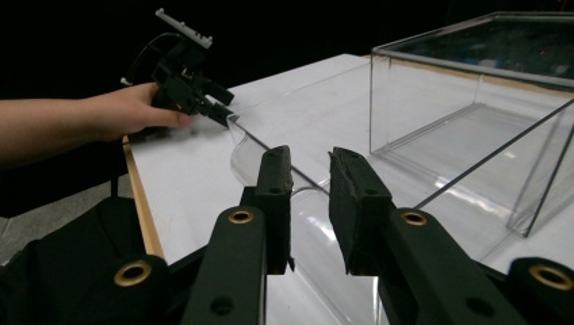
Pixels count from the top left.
In this photo, of the point at (198, 188) and the point at (566, 236), the more distant one is the point at (198, 188).
The depth of the point at (389, 115) is 29 cm.
The straight-line distance between the point at (566, 236) and the point at (481, 252) is 6 cm.
